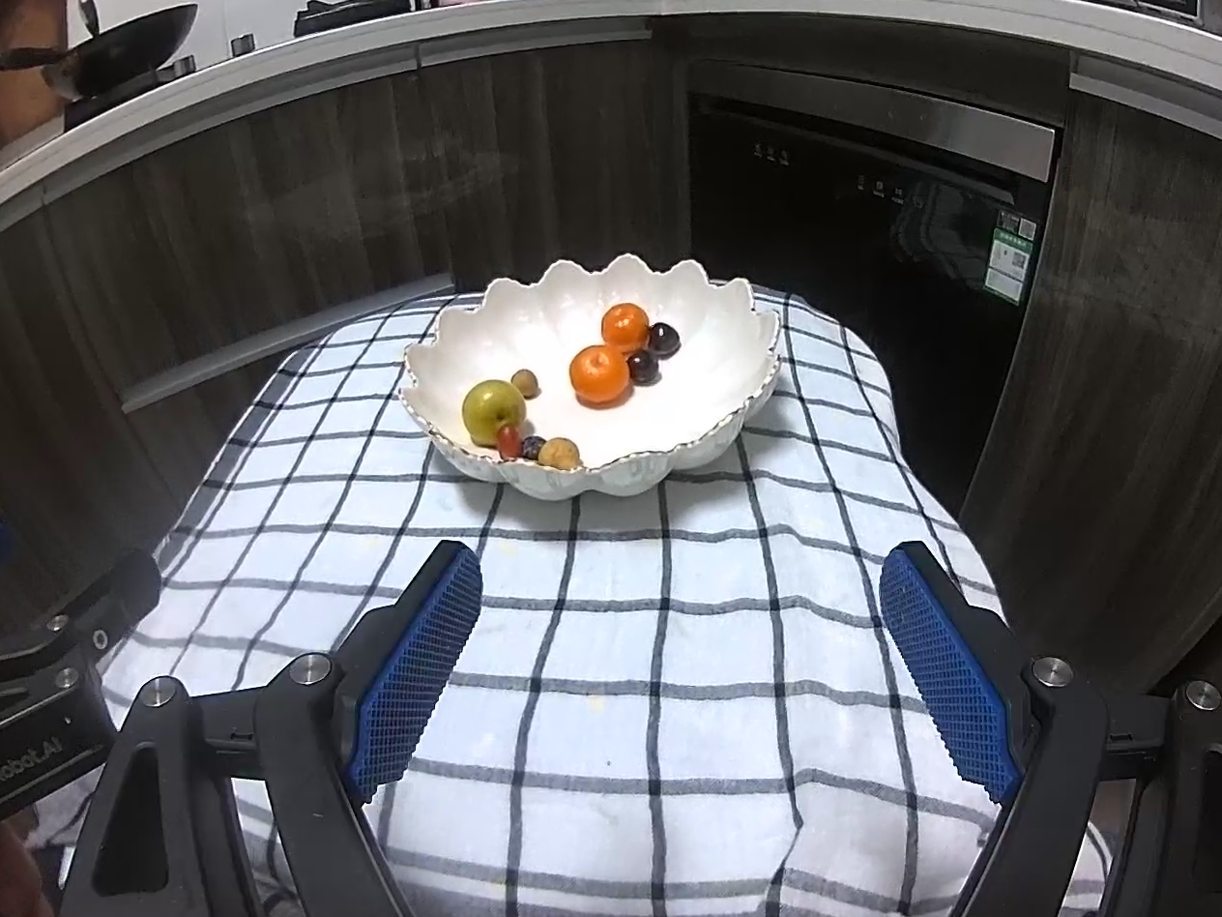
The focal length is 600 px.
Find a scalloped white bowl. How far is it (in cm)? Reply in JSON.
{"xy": [680, 423], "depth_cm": 44.4}
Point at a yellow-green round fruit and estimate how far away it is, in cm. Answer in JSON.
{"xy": [491, 405], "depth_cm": 40.5}
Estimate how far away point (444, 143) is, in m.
0.734
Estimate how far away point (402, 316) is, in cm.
61.6
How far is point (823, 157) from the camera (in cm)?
66.7
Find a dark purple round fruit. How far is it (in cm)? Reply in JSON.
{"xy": [663, 344], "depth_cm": 50.9}
